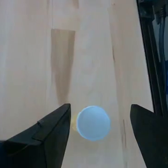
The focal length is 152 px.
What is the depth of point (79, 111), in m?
0.179
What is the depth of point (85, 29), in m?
0.205
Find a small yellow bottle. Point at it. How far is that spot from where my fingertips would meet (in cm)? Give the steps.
Where the fingertips would meet: pixel (103, 111), depth: about 11.0 cm
Small yellow bottle: pixel (91, 123), depth: about 11.2 cm
Ahead = object depth - fingertip depth = 11.2 - 11.0 = 0.2 cm
Right of the fingertips: about -0.9 cm
Down from the fingertips: about 0.9 cm
Distance = sqrt(ahead^2 + right^2 + down^2) = sqrt(0.2^2 + (-0.9)^2 + 0.9^2) = 1.3 cm
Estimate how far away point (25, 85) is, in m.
0.170
